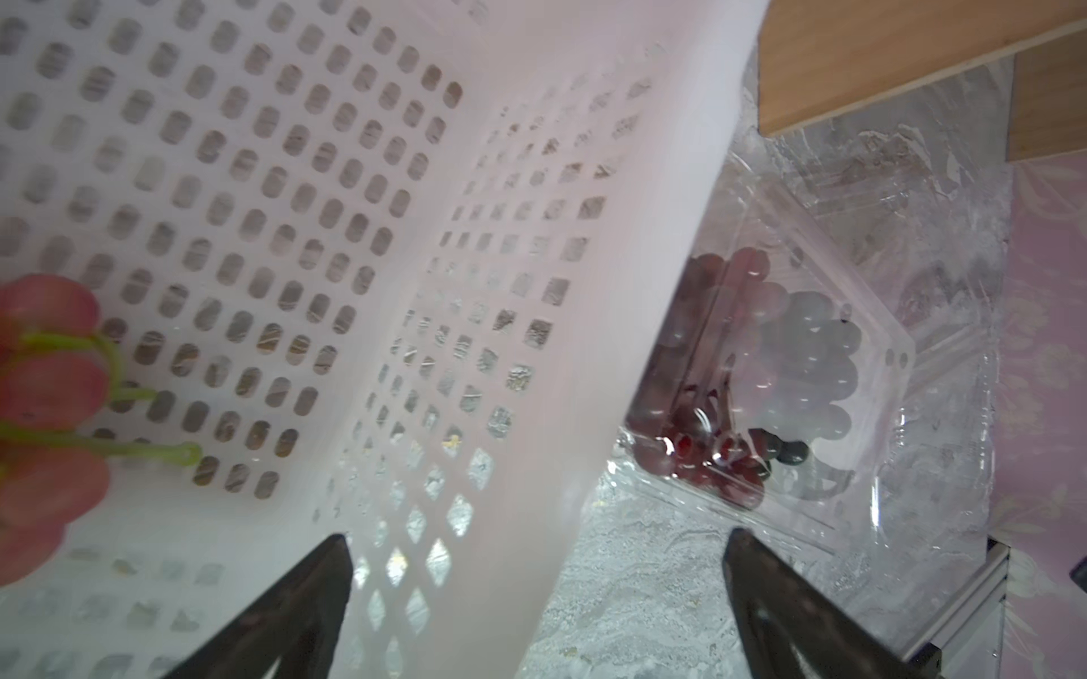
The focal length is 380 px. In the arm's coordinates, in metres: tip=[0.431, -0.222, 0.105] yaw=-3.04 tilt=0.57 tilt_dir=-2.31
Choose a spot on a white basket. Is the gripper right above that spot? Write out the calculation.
White basket: pixel (160, 180)
Going straight down, the gripper lands at: (457, 436)
Error right in the image ≈ -0.093 m
Error up in the image ≈ 0.094 m
Image right, in the arm's axes = (cos(yaw), sin(yaw)) = (cos(-3.04), sin(-3.04)) = (-0.995, -0.101)
Image up, in the arm's axes = (-sin(yaw), cos(yaw)) = (0.101, -0.995)
Move = error right × image right + error up × image up = -0.093 × (-0.995, -0.101) + 0.094 × (0.101, -0.995) = (0.102, -0.084) m
Target = tip + move = (0.431, -0.222) + (0.102, -0.084) = (0.533, -0.306) m
Distance to move = √(0.102² + (-0.084)²) = 0.132 m
Lined up (within 0.02 m)? 0.132 ≥ 0.02, so no
